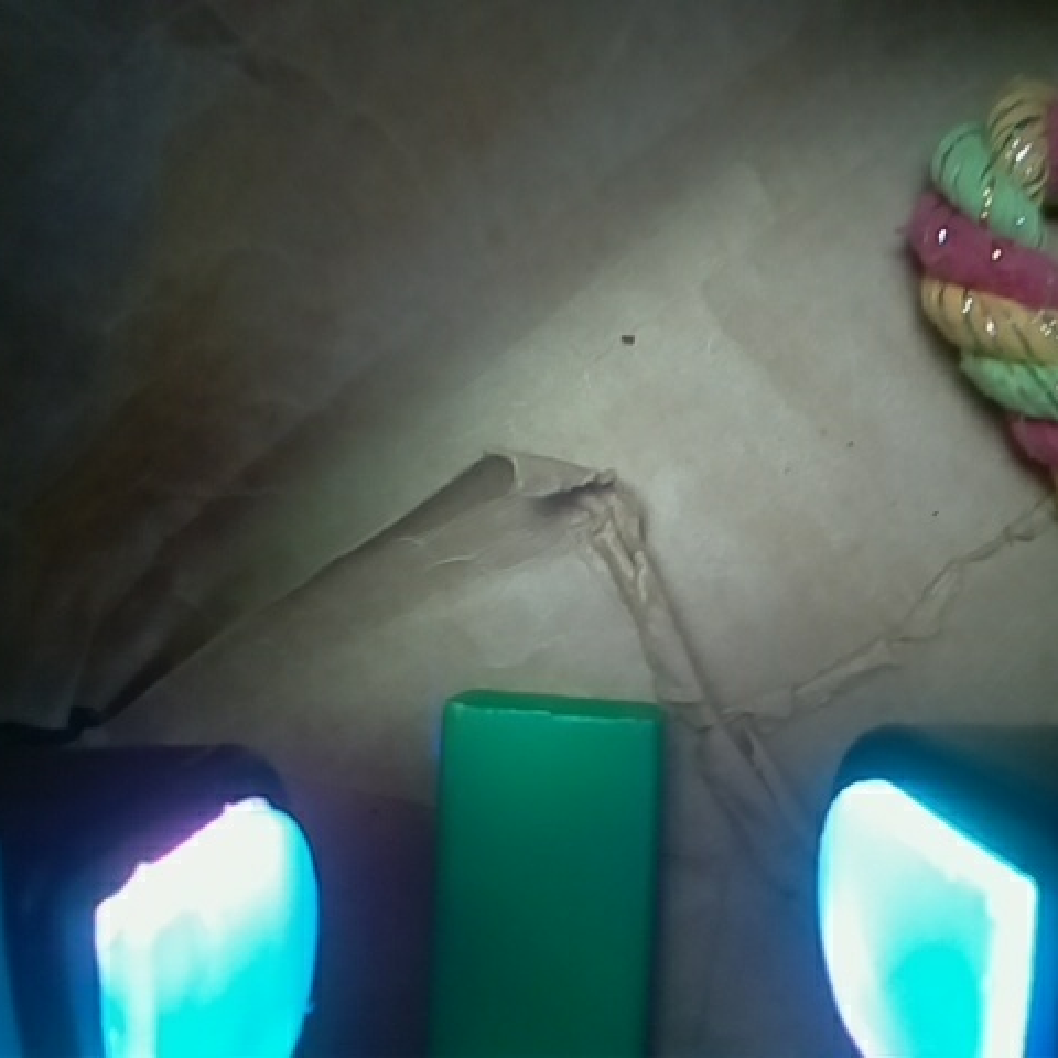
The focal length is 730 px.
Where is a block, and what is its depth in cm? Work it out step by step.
Position in the image: (552, 781)
Endpoints: (436, 873), (654, 881)
Size in pixels = sqrt((654 - 436)^2 + (881 - 873)^2) = 218 px
Actual size ≈ 3.0 cm
Depth = focal length * actual size / size in pixels = 730 * 3.0 / 218 = 10.0 cm
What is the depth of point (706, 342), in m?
0.11
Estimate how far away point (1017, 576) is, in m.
0.10
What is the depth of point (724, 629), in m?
0.11
